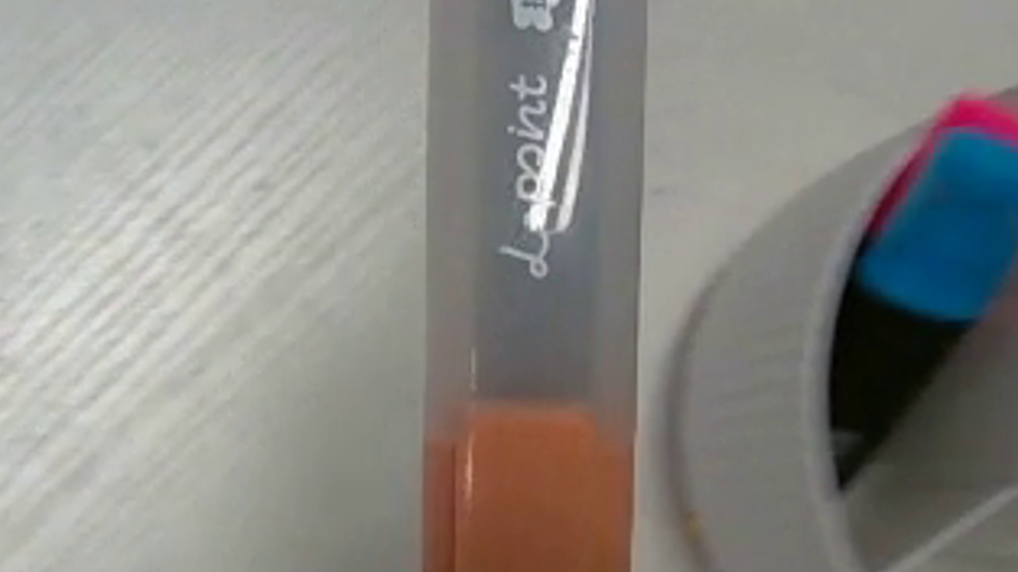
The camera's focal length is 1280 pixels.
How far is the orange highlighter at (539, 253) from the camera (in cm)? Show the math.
Actual size ~ 2.3 cm
Opposite edges: (427, 251), (635, 256)
Size in pixels = sqrt((635 - 427)**2 + (256 - 251)**2) = 208 px
Distance = focal length * actual size / size in pixels = 1280 * 2.3 / 208 = 14.2 cm
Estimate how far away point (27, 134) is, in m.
0.294
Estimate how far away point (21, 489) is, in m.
0.292
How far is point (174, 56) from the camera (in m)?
0.304
